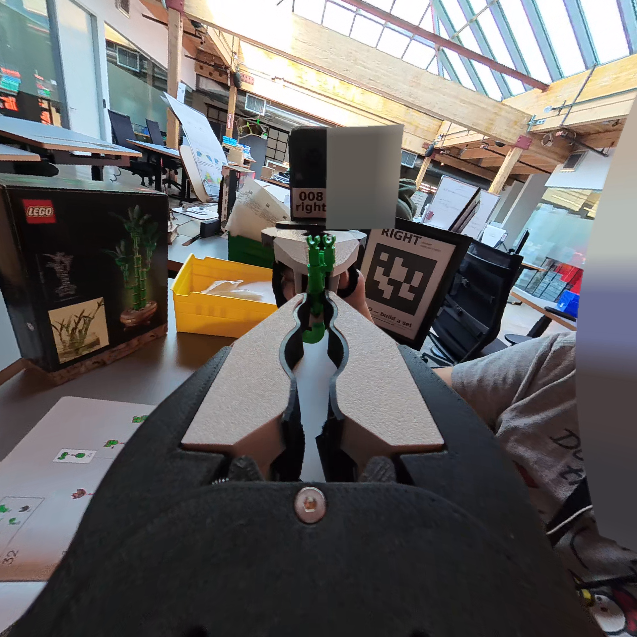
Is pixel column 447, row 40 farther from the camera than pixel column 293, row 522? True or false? True
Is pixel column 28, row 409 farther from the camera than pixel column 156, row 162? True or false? False
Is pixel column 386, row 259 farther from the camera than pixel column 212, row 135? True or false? False
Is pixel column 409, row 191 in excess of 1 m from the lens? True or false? True
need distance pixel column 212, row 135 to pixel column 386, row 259 1.29 m
